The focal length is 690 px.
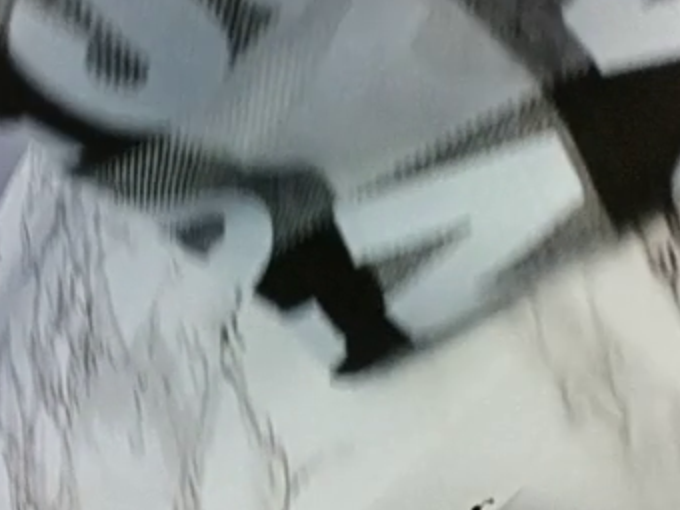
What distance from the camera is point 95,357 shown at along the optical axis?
0.718 ft

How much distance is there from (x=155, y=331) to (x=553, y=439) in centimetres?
12.9

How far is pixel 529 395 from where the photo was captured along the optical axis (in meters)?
0.105

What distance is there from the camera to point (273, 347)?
15.4 cm

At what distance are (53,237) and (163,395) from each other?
142 mm

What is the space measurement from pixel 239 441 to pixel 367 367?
1.71 inches

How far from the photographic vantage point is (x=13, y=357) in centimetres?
28.3

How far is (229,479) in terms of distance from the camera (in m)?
0.151

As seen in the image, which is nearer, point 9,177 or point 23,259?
point 23,259

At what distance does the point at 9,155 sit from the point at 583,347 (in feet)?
1.416

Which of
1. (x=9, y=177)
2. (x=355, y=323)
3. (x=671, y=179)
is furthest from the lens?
(x=9, y=177)

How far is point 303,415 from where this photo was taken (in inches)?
5.52

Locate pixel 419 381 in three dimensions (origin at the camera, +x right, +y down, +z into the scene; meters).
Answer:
(0.014, 0.023, 0.122)

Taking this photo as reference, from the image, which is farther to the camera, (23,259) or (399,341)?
(23,259)

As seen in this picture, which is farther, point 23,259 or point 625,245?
point 23,259

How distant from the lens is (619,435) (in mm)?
92

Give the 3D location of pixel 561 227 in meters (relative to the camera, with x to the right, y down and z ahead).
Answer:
(0.034, -0.004, 0.102)

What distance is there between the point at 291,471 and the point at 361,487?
0.020 m

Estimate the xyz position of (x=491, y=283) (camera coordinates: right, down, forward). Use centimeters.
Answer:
(2.5, 0.5, 11.0)

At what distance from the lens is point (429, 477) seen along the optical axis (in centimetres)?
11.4

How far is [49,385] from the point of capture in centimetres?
24.2

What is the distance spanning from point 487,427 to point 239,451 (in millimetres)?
65

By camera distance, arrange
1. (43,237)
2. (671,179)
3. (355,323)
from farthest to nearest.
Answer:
(43,237) > (355,323) > (671,179)
